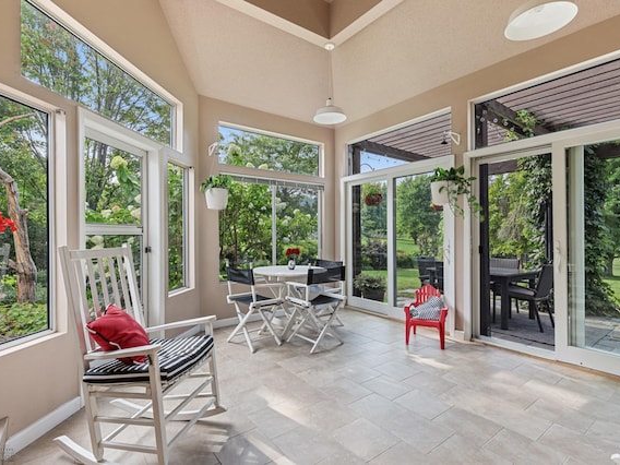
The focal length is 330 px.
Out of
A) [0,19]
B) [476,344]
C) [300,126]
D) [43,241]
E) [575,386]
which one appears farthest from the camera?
[300,126]

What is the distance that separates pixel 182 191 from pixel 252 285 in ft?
5.12

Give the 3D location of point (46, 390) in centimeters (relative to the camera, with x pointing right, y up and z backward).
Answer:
(-167, -100, -203)

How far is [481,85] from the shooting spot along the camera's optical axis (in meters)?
3.62

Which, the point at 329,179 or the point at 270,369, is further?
the point at 329,179

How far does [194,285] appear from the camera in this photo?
4.02m

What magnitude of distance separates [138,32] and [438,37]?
3.02 m

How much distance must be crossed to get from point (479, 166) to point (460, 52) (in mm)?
1238

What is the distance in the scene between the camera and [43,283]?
214 centimetres

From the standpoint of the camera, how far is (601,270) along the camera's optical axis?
2.96 metres

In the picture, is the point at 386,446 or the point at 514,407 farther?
the point at 514,407

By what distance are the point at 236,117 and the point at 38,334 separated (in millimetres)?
3327

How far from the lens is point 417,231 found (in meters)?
4.45

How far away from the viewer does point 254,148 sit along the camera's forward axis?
471cm

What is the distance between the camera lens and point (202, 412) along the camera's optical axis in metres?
1.93

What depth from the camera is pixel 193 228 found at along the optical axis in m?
4.02

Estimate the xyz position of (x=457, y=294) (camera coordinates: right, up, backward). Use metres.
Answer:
(1.71, -0.72, -3.86)

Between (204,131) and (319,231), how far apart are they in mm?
2337

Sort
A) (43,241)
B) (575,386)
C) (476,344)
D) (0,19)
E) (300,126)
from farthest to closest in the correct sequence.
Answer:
(300,126) > (476,344) > (575,386) > (43,241) > (0,19)

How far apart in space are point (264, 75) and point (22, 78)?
2.80 metres

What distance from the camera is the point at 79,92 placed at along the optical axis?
2430 mm

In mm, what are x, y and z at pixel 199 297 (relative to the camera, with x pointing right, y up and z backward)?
(-1418, -828, -4141)

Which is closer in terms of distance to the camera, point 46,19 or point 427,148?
point 46,19
